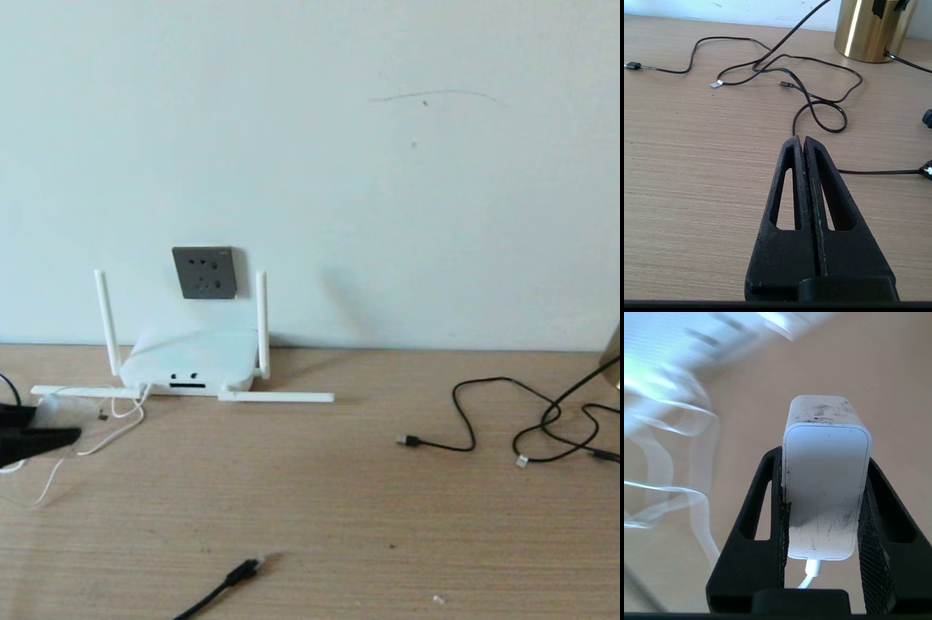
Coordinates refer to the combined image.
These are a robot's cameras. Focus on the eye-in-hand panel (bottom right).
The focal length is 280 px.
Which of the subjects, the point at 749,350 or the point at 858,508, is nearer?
the point at 858,508

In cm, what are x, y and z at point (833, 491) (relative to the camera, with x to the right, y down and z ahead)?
(2.0, 0.9, 10.0)

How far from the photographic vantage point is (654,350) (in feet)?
0.988

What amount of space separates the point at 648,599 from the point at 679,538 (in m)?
0.060

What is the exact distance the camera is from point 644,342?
30.3 centimetres

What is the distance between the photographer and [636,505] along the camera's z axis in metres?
0.284

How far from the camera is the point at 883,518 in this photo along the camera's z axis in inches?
3.67

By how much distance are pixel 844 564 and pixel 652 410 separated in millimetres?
251

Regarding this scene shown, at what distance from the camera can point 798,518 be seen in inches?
4.19

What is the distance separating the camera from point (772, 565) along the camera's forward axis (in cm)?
7.4

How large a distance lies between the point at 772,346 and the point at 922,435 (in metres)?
0.197

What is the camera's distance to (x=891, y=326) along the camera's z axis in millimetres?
328

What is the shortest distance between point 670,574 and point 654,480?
0.311ft

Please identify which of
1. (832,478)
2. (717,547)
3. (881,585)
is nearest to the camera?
(881,585)

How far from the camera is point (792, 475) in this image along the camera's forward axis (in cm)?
9.9

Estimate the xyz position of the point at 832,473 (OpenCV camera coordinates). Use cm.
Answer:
(1.9, 0.3, 9.7)

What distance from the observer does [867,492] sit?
9.7 centimetres

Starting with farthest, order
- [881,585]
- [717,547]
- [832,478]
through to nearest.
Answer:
[717,547] → [832,478] → [881,585]

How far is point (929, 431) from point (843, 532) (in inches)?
9.40

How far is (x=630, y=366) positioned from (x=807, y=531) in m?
0.284

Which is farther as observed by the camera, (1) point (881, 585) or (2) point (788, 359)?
(2) point (788, 359)

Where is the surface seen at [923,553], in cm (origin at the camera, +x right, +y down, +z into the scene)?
(4.0, 2.4, 7.3)
